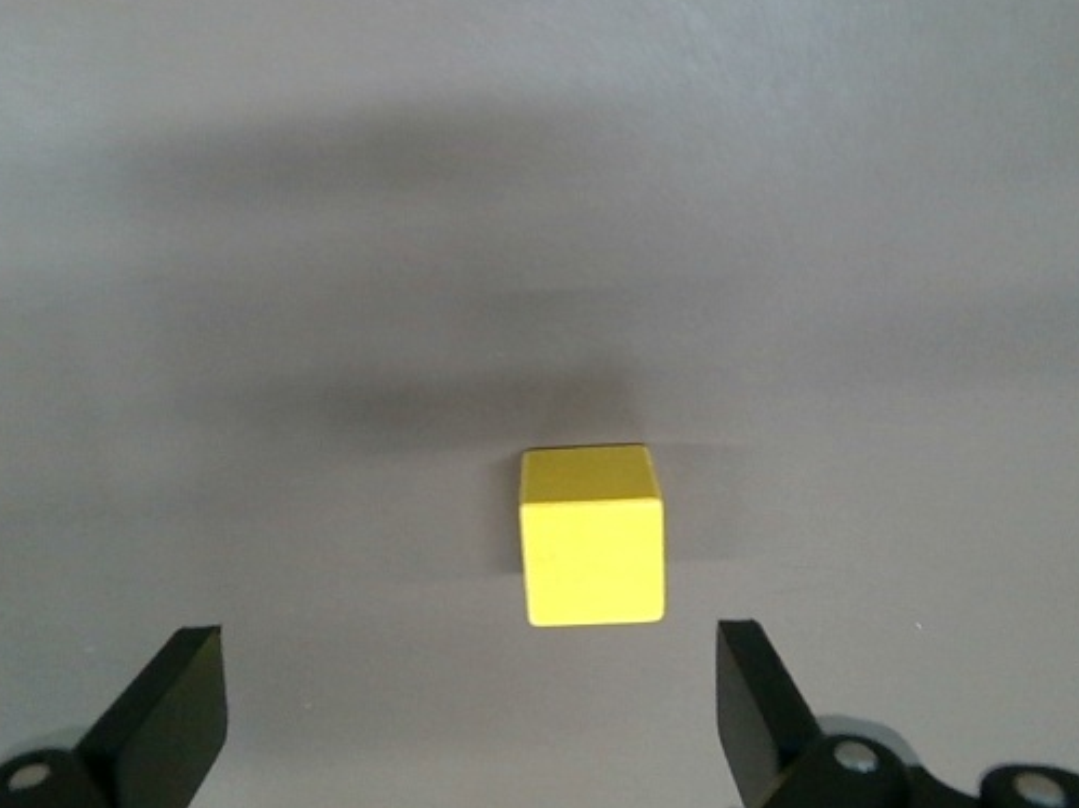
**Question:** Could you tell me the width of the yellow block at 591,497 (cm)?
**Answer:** About 4.8cm

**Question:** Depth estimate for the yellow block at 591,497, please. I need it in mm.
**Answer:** About 287mm

